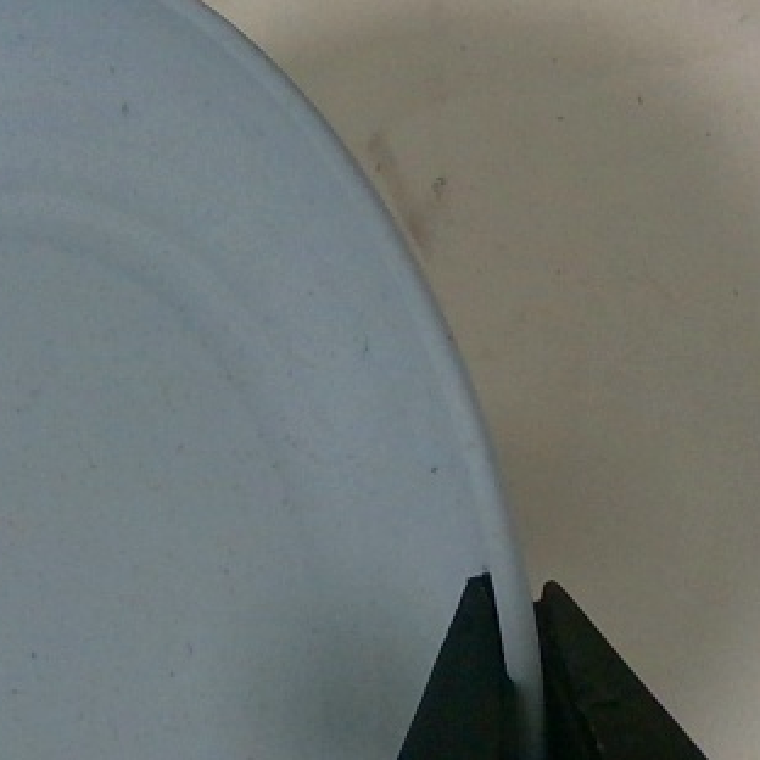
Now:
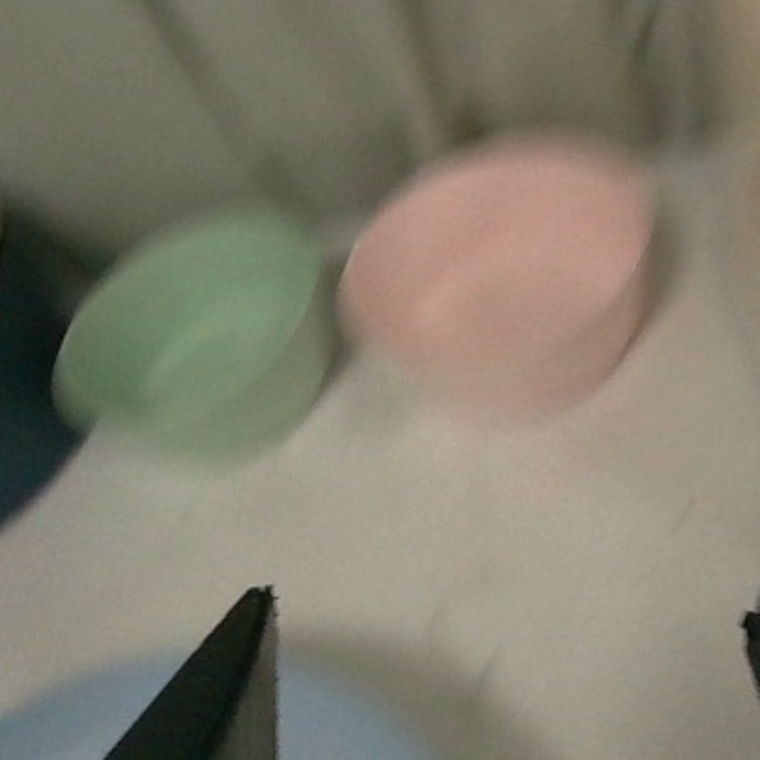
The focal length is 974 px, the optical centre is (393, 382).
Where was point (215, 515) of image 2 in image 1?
hidden
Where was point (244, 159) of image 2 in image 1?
out of view
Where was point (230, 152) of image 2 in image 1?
out of view
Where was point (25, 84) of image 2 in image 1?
out of view
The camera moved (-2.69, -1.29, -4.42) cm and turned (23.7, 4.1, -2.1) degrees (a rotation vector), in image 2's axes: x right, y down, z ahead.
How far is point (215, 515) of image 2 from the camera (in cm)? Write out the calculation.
Match in image 1: hidden, so can't triangulate
Depth by eye ≈ 35.6 cm
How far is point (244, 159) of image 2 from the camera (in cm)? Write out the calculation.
Match in image 1: out of view, so can't triangulate
Depth by eye ≈ 43.9 cm
